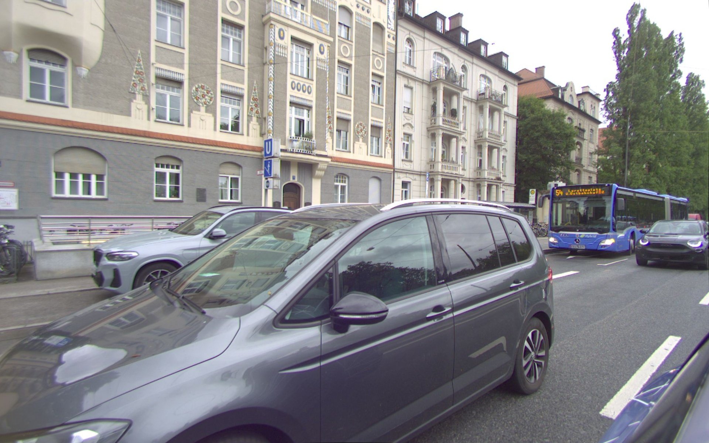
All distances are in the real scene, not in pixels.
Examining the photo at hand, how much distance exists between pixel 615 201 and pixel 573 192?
153 cm

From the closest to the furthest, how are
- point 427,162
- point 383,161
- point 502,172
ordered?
point 383,161, point 427,162, point 502,172

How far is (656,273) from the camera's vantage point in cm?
997

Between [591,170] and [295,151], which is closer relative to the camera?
[295,151]

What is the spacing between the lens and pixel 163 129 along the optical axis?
1801 centimetres

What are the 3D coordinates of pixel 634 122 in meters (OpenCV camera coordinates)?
(34.29, -10.97, 44.14)

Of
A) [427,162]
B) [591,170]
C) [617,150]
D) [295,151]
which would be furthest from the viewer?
[591,170]

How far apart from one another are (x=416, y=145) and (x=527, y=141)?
18393 mm

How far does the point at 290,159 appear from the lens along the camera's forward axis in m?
22.6

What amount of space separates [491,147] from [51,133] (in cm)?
3590

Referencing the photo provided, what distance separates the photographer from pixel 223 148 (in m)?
19.9

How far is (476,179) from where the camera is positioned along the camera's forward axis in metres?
36.5

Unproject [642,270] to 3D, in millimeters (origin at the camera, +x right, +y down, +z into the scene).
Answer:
(8397, 1473, 10506)

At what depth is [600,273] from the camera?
10.1m

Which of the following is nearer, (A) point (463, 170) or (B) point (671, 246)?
(B) point (671, 246)

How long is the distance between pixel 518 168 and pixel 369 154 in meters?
31.3

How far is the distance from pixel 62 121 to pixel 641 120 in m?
53.6

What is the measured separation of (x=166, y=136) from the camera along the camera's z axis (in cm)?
1797

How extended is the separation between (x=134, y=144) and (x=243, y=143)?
17.6 feet

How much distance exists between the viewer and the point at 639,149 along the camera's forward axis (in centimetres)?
4055

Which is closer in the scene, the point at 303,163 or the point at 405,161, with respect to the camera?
the point at 303,163

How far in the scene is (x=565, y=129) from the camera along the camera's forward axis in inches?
1545

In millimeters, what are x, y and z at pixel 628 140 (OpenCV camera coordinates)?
(32208, -8541, 42381)
